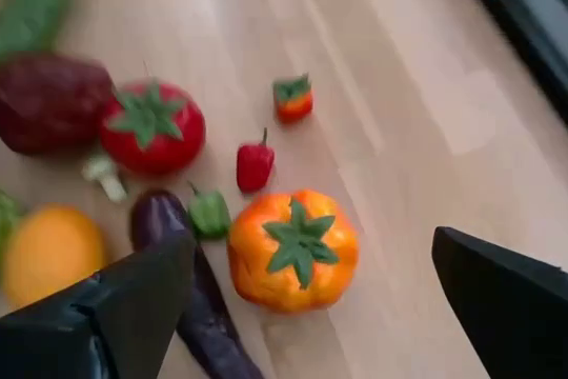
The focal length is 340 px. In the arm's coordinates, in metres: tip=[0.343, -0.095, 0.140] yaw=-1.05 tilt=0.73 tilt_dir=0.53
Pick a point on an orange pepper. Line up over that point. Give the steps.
Orange pepper: at (292, 250)
Spot straight below the gripper: (294, 280)
Gap right in the image ≈ -0.001 m
Gap up in the image ≈ 0.017 m
Image right, in the arm's axes = (cos(yaw), sin(yaw)) = (cos(-1.05), sin(-1.05)) = (0.498, -0.867)
Image up, in the arm's axes = (-sin(yaw), cos(yaw)) = (0.867, 0.498)
Move = gap right × image right + gap up × image up = -0.001 × (0.498, -0.867) + 0.017 × (0.867, 0.498) = (0.014, 0.009) m
Target = tip + move = (0.343, -0.095) + (0.014, 0.009) = (0.357, -0.086) m
Length of the move = √(0.014² + 0.009²) = 0.017 m
Lined up already (within 0.02 m)? 0.017 < 0.02, so yes
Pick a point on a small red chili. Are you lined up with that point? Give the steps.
Small red chili: at (254, 166)
Spot straight below the gripper: (294, 280)
Gap right in the image ≈ -0.026 m
Gap up in the image ≈ 0.083 m
Image right, in the arm's axes = (cos(yaw), sin(yaw)) = (cos(-1.05), sin(-1.05)) = (0.498, -0.867)
Image up, in the arm's axes = (-sin(yaw), cos(yaw)) = (0.867, 0.498)
Move = gap right × image right + gap up × image up = -0.026 × (0.498, -0.867) + 0.083 × (0.867, 0.498) = (0.059, 0.064) m
Target = tip + move = (0.343, -0.095) + (0.059, 0.064) = (0.402, -0.031) m
Length of the move = √(0.059² + 0.064²) = 0.087 m
Lined up (within 0.02 m)? 0.087 ≥ 0.02, so no
